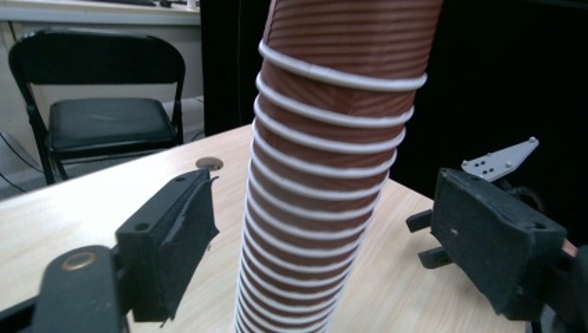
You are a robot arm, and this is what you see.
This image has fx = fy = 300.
Input: Estimate the true distance between the surface at (x=183, y=18) and the surface at (x=121, y=21). Measure in m. Number only.
Output: 0.328
Input: Does the surface at (x=142, y=144) or the surface at (x=121, y=21) sit farther from the camera?
Output: surface at (x=121, y=21)
Input: What distance separates the surface at (x=121, y=217) from the camera, in m? Number only.
Output: 0.411
Input: Looking at this photo, what's the depth of the surface at (x=430, y=304), in m? Number only.
Output: 0.375
Input: Along the viewing direction, how far away is the surface at (x=241, y=167), in m? Number only.
Output: 0.564
